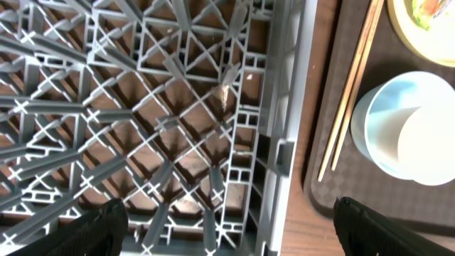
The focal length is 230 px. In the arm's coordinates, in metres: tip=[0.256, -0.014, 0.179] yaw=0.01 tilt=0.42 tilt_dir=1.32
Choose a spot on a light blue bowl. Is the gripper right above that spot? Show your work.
Light blue bowl: at (416, 89)
Spot straight below the gripper: (210, 147)
Error right in the image ~ 0.250 m
Error up in the image ~ 0.075 m
Image right, in the arm's axes = (cos(yaw), sin(yaw)) = (cos(0.01), sin(0.01)) = (1.000, 0.010)
Image up, in the arm's axes = (-sin(yaw), cos(yaw)) = (-0.010, 1.000)
Move = error right * image right + error up * image up = 0.250 * (1.000, 0.010) + 0.075 * (-0.010, 1.000) = (0.249, 0.077) m
New position = tip + move = (0.256, -0.014) + (0.249, 0.077) = (0.505, 0.063) m
Length of the move = sqrt(0.249**2 + 0.077**2) = 0.261 m
Lined up (within 0.02 m)? 0.261 >= 0.02, so no
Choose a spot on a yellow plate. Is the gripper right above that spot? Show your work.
Yellow plate: at (431, 43)
Spot straight below the gripper: (210, 147)
Error right in the image ~ 0.283 m
Error up in the image ~ 0.135 m
Image right, in the arm's axes = (cos(yaw), sin(yaw)) = (cos(0.01), sin(0.01)) = (1.000, 0.010)
Image up, in the arm's axes = (-sin(yaw), cos(yaw)) = (-0.010, 1.000)
Move = error right * image right + error up * image up = 0.283 * (1.000, 0.010) + 0.135 * (-0.010, 1.000) = (0.282, 0.138) m
New position = tip + move = (0.256, -0.014) + (0.282, 0.138) = (0.538, 0.124) m
Length of the move = sqrt(0.282**2 + 0.138**2) = 0.314 m
Lined up (within 0.02 m)? 0.314 >= 0.02, so no
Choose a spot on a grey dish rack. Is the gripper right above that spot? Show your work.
Grey dish rack: at (32, 67)
Spot straight below the gripper: (210, 147)
Error right in the image ~ -0.197 m
Error up in the image ~ 0.091 m
Image right, in the arm's axes = (cos(yaw), sin(yaw)) = (cos(0.01), sin(0.01)) = (1.000, 0.010)
Image up, in the arm's axes = (-sin(yaw), cos(yaw)) = (-0.010, 1.000)
Move = error right * image right + error up * image up = -0.197 * (1.000, 0.010) + 0.091 * (-0.010, 1.000) = (-0.198, 0.089) m
New position = tip + move = (0.256, -0.014) + (-0.198, 0.089) = (0.058, 0.075) m
Length of the move = sqrt((-0.198)**2 + 0.089**2) = 0.217 m
Lined up (within 0.02 m)? 0.217 >= 0.02, so no
